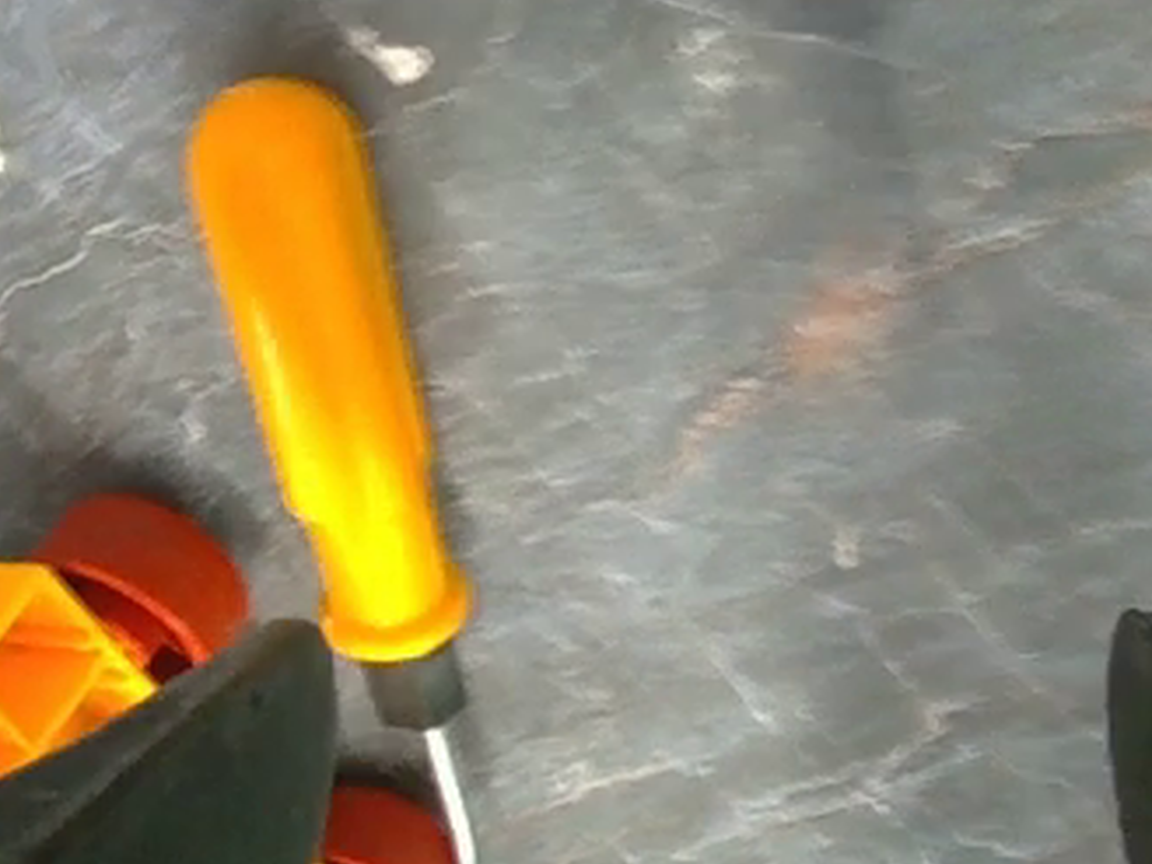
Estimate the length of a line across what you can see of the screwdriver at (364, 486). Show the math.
Real size ~ 1.7 cm
Opposite edges: (287, 505), (430, 470)
Apparent size = sqrt((430 - 287)**2 + (505 - 470)**2) = 147 px
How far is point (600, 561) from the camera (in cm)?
20.2
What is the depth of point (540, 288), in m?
0.172
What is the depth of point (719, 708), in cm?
22.2
